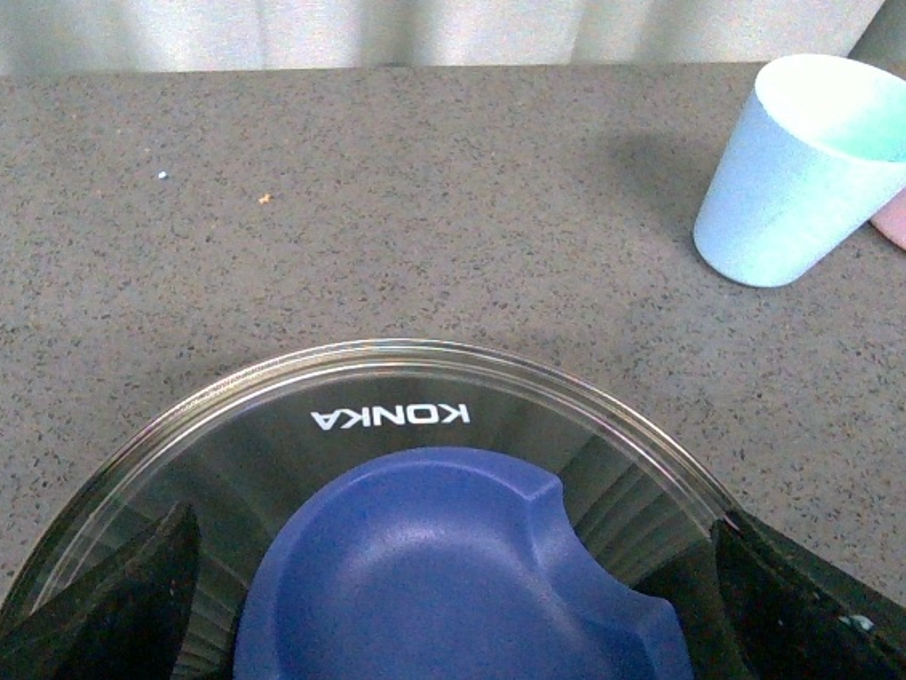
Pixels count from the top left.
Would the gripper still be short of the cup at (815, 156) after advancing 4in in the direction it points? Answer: yes
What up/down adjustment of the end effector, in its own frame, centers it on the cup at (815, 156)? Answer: up by 1.0in
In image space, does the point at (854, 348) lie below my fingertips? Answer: no
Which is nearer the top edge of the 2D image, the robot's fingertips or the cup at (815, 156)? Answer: the cup at (815, 156)
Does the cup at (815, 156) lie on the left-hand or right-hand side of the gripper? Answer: right
